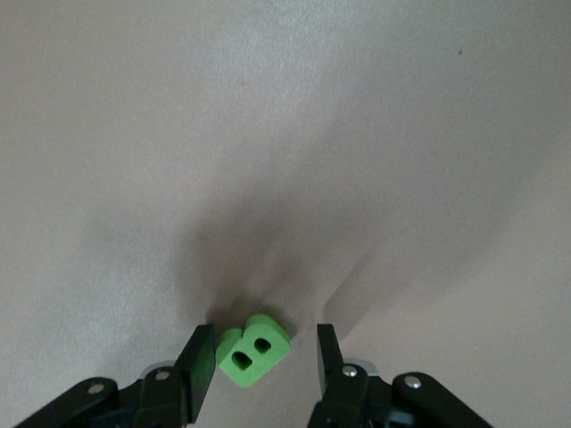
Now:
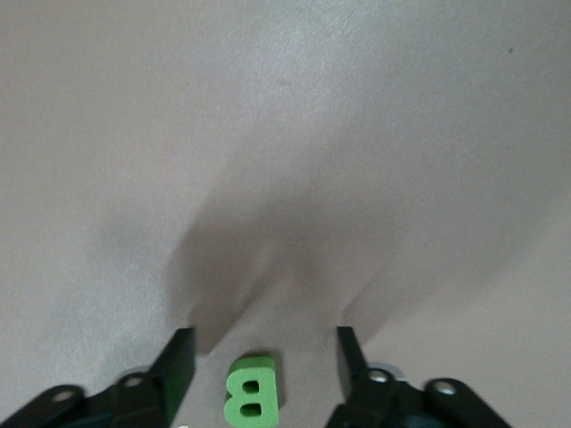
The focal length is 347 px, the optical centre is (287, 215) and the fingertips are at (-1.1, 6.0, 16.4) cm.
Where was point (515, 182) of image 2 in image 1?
[468, 178]
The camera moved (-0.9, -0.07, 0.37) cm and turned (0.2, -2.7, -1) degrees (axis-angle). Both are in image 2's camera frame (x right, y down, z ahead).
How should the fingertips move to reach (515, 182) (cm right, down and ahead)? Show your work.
In image 1: (468, 178)
Lens distortion: small
Corrected for the turn = (468, 178) rotated by (-0.2, 2.7, 1) degrees = (490, 182)
Parallax in x = 490 - 515 = -25 px
Pixels from centre = 490 - 287 = 203 px
Depth = (focal length × move right - pixels from centre × move ahead) / parallax = (347 × (-0.9) - 203 × 0.37) / (-25) = (-312.3 - 75.11) / (-25) = -387.41 / (-25) = 15.5 cm
Right of the camera = (x - centre x) × depth / focal length = (515 - 287) × 15.5 / 347 = 10.2 cm
Down from the camera = (y - centre y) × depth / focal length = (182 - 215) × 15.5 / 347 = -1.5 cm
From the fingertips = (right, down, depth) - fingertips = (10.2, -1.5, 15.5) - (-1.1, 6.0, 16.4) = (11.3, -7.5, -0.9) cm
Would the fingertips close on that exact spot? no
